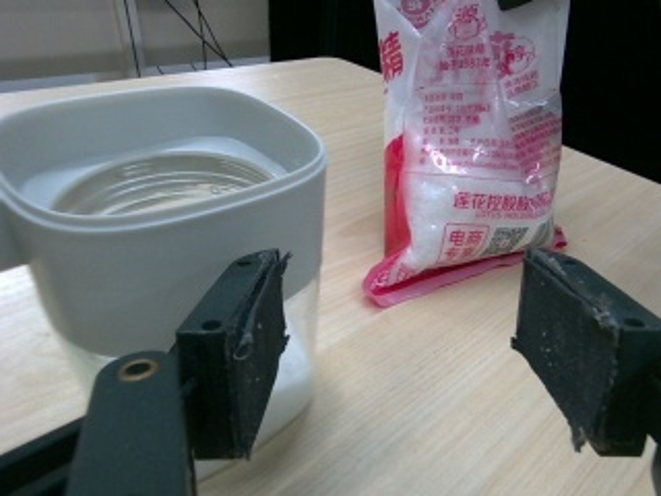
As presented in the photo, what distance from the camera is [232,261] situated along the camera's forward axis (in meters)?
0.092

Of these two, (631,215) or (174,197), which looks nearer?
(174,197)

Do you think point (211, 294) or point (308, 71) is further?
point (308, 71)

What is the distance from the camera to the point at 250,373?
76 millimetres

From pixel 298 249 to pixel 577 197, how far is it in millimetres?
304

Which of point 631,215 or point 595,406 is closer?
point 595,406

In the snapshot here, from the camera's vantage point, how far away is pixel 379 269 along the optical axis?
225 millimetres

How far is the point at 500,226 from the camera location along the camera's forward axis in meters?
0.232

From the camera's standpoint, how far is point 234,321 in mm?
72

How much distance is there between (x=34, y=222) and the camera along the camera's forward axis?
8.9 centimetres

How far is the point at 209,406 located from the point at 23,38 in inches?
65.26

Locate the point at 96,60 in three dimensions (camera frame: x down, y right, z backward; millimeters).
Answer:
(-596, -742, -1485)

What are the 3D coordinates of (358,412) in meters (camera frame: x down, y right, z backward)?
(0.064, 0.011, -0.173)

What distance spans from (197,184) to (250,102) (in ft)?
0.103

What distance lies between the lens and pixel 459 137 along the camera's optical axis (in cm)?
22.5

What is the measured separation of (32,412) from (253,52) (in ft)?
5.928

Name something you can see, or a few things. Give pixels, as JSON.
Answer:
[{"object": "container", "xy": [158, 207]}]

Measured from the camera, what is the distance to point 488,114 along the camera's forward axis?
222mm
